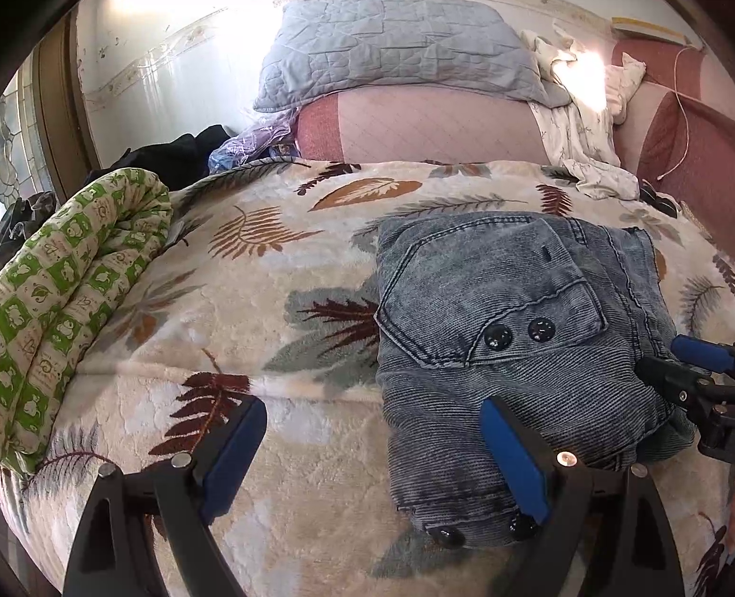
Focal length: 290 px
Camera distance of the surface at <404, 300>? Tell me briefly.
From the viewpoint of this photo, the surface at <404, 300> is 17.7 centimetres away.
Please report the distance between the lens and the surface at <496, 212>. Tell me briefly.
From the viewpoint of this photo, the surface at <496, 212> is 20.3 centimetres away.
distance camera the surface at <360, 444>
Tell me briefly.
In this image, the depth of the surface at <360, 444> is roughly 13.9 centimetres.
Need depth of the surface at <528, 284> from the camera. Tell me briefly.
The surface at <528, 284> is at a depth of 14.1 centimetres.
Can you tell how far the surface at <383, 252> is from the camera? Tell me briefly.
Relative to the camera, the surface at <383, 252> sits at a depth of 23.7 centimetres.
